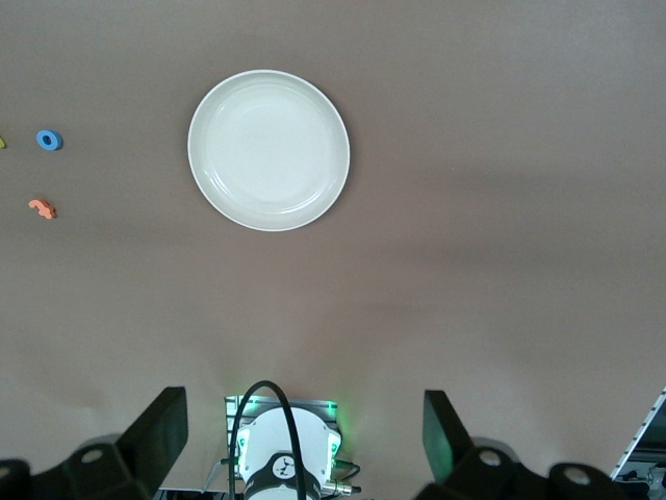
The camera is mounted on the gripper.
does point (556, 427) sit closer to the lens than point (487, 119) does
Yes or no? No
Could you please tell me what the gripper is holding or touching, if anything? The gripper isn't holding or touching anything.
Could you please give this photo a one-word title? Tabletop
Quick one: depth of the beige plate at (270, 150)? Roughly 51.4 centimetres
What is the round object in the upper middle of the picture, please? A white plate
